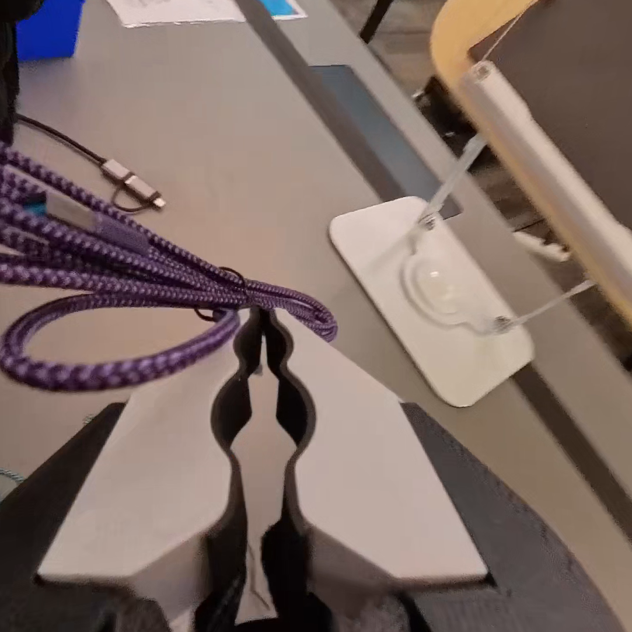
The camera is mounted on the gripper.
deeper of the spot at (252, 440) and the spot at (477, 180):
the spot at (477, 180)
the spot at (118, 134) distance to camera:
0.422 m
the spot at (400, 528) depth:
0.069 m
the spot at (118, 134) ↔ the spot at (252, 440) distance:
0.299 m
proximity winner the spot at (489, 186) vs the spot at (380, 323):
the spot at (380, 323)
sensor-to-spot at (442, 91) distance:
2.159 m
dist the spot at (477, 180) to the spot at (400, 528):
2.262 m
